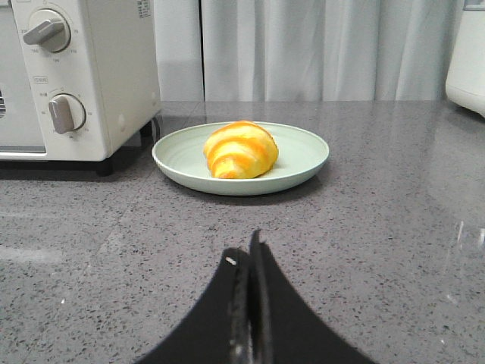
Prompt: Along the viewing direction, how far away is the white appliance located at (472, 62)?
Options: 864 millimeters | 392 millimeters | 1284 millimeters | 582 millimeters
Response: 582 millimeters

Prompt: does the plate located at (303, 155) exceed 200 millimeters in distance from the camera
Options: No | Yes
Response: Yes

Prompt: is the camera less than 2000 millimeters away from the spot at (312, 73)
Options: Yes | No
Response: Yes

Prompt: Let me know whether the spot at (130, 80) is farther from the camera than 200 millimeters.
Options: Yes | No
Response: Yes

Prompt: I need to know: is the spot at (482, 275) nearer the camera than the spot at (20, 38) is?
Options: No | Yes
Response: Yes

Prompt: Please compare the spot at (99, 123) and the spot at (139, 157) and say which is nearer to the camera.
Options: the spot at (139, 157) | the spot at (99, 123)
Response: the spot at (99, 123)

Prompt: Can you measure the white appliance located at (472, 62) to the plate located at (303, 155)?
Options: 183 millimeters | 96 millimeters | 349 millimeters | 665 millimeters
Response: 349 millimeters

